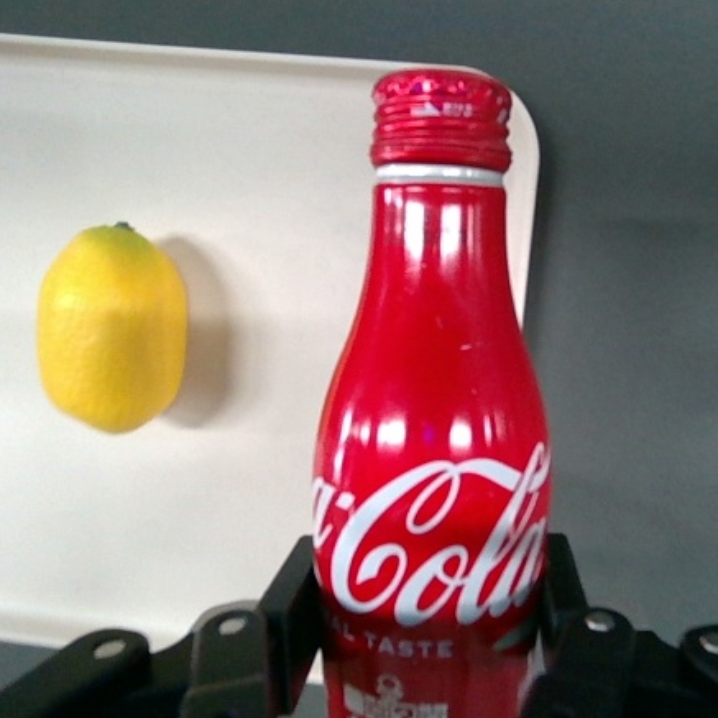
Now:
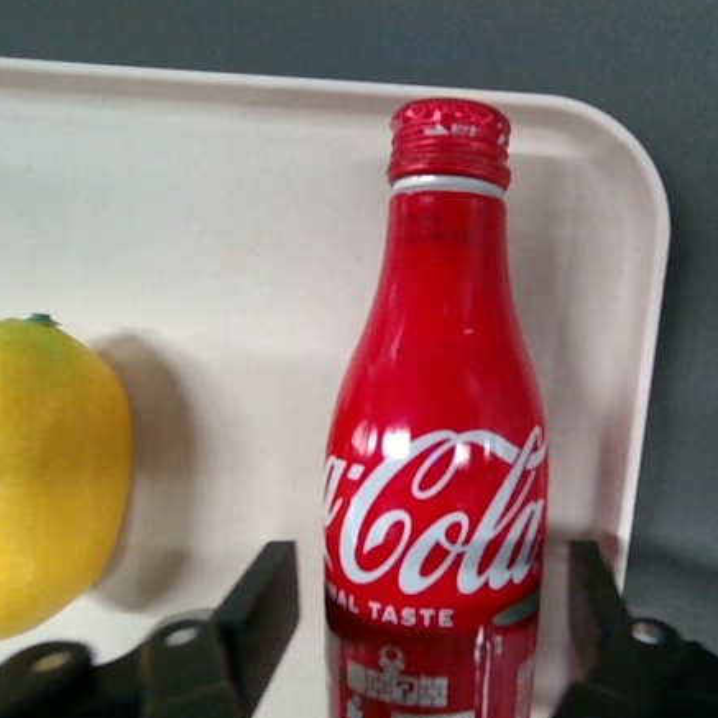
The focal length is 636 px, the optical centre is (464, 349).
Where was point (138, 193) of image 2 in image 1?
[178, 135]
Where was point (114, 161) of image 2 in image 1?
[158, 112]
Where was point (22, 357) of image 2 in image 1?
[122, 249]
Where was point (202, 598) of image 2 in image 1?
[242, 418]
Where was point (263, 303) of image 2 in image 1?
[274, 213]
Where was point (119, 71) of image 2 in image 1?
[160, 45]
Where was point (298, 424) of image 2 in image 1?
[302, 296]
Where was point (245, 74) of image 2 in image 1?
[253, 49]
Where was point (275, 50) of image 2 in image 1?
[272, 29]
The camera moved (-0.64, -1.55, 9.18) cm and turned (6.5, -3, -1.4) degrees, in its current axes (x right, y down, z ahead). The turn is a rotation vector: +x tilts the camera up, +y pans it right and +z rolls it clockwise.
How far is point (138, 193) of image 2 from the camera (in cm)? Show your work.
In image 1: (178, 135)
Lens distortion: small
Corrected for the turn = (178, 135) rotated by (-6.5, 3, 1.4) degrees = (229, 210)
Parallax in x = 229 − 138 = 91 px
Pixels from centre = 229 − 464 = -235 px
Depth = (focal length × move right − pixels from centre × move ahead) ÷ parallax = (636 × (-0.64) − (-235) × 9.18) ÷ 91 = (-407.04 − (-2157.3)) ÷ 91 = 1750.26 ÷ 91 = 19.2 cm
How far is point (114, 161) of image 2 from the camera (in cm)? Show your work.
In image 1: (158, 112)
Lens distortion: small
Corrected for the turn = (158, 112) rotated by (-6.5, 3, 1.4) degrees = (212, 189)
Parallax in x = 212 − 114 = 98 px
Pixels from centre = 212 − 464 = -252 px
Depth = (focal length × move right − pixels from centre × move ahead) ÷ parallax = (636 × (-0.64) − (-252) × 9.18) ÷ 98 = (-407.04 − (-2313.36)) ÷ 98 = 1906.32 ÷ 98 = 19.5 cm
